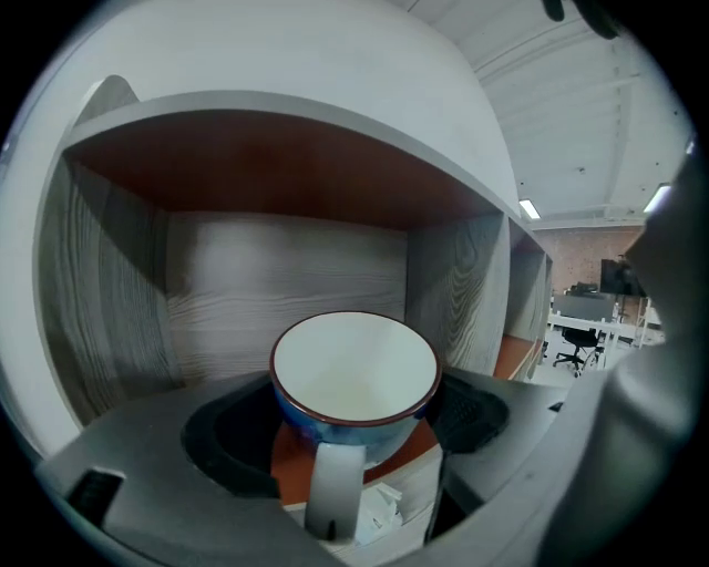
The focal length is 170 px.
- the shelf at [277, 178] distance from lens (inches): 3.6
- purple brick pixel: not in frame
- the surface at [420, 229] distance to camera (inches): 7.9
